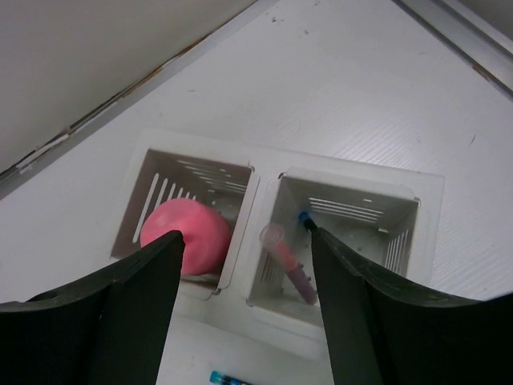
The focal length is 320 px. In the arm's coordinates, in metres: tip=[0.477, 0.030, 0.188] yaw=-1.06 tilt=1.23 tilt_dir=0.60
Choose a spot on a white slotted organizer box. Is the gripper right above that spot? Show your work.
White slotted organizer box: pixel (381, 210)
Going straight down, the gripper lands at: (261, 246)
Error right in the picture ≈ 0.068 m
Error up in the picture ≈ 0.023 m
Picture right, in the arm's axes = (cos(yaw), sin(yaw)) = (cos(-1.06), sin(-1.06)) = (0.489, -0.872)
Picture up, in the arm's axes = (-sin(yaw), cos(yaw)) = (0.872, 0.489)
Move = error right × picture right + error up × picture up = 0.068 × (0.489, -0.872) + 0.023 × (0.872, 0.489) = (0.053, -0.048) m
Goal = tip + move = (0.477, 0.030) + (0.053, -0.048) = (0.530, -0.018) m
Length of the move = √(0.053² + (-0.048)²) = 0.072 m
Lined up (within 0.02 m)? 0.072 ≥ 0.02, so no
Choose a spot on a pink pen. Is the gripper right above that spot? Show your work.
Pink pen: pixel (273, 234)
Going straight down, the gripper lands at: (261, 246)
Error right in the picture ≈ 0.007 m
Error up in the picture ≈ 0.006 m
Picture right, in the arm's axes = (cos(yaw), sin(yaw)) = (cos(-1.06), sin(-1.06)) = (0.489, -0.872)
Picture up, in the arm's axes = (-sin(yaw), cos(yaw)) = (0.872, 0.489)
Move = error right × picture right + error up × picture up = 0.007 × (0.489, -0.872) + 0.006 × (0.872, 0.489) = (0.009, -0.003) m
Goal = tip + move = (0.477, 0.030) + (0.009, -0.003) = (0.486, 0.027) m
Length of the move = √(0.009² + (-0.003)²) = 0.009 m
Lined up (within 0.02 m)? 0.009 < 0.02, so yes
